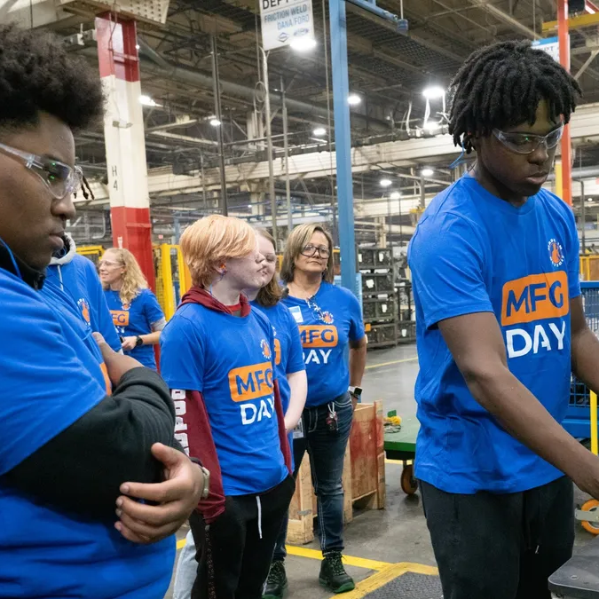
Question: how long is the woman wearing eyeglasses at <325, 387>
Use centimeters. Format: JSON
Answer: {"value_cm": 137}

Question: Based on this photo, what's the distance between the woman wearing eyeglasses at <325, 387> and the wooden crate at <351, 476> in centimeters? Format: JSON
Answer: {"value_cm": 80}

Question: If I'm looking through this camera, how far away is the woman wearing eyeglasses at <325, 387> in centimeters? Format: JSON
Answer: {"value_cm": 293}

